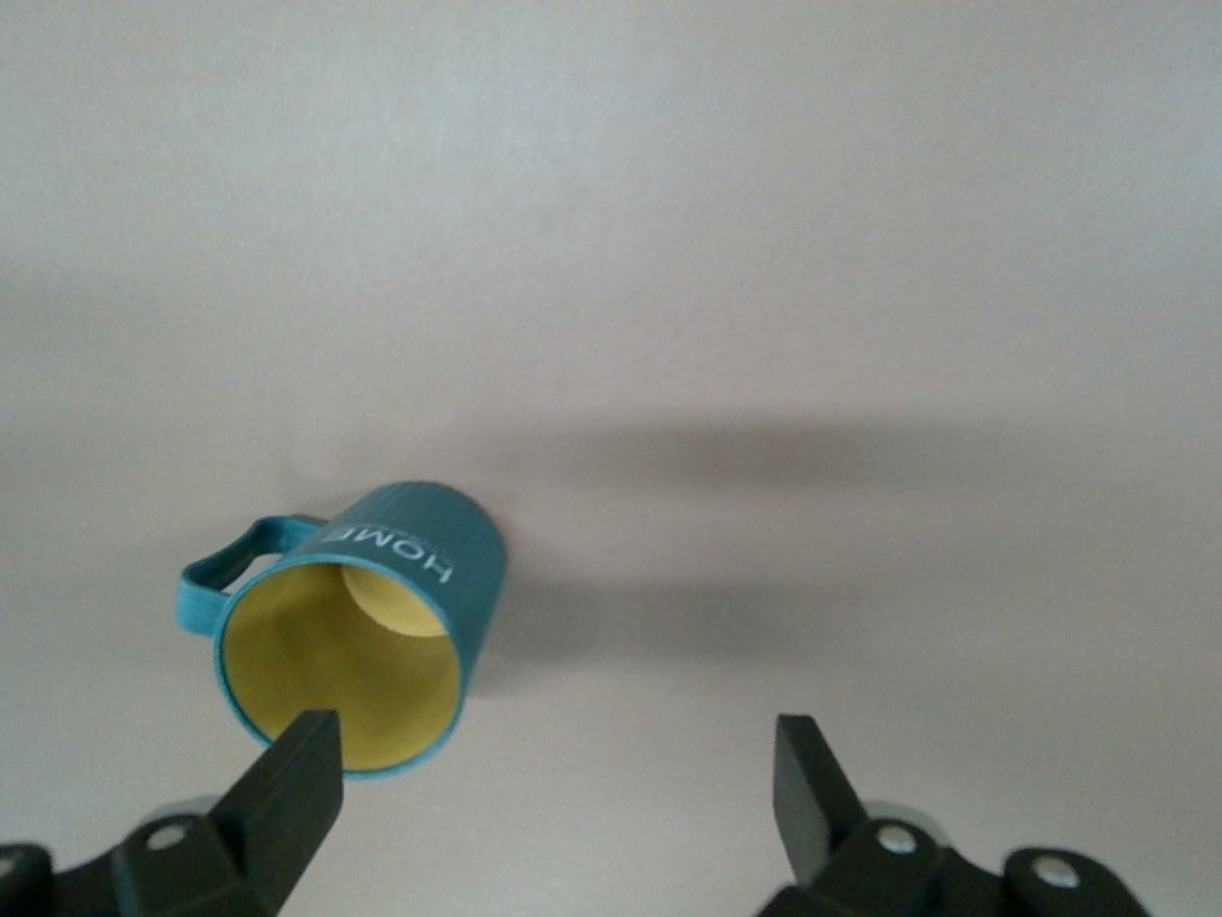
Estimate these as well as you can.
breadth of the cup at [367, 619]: 116 millimetres
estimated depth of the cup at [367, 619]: 331 millimetres
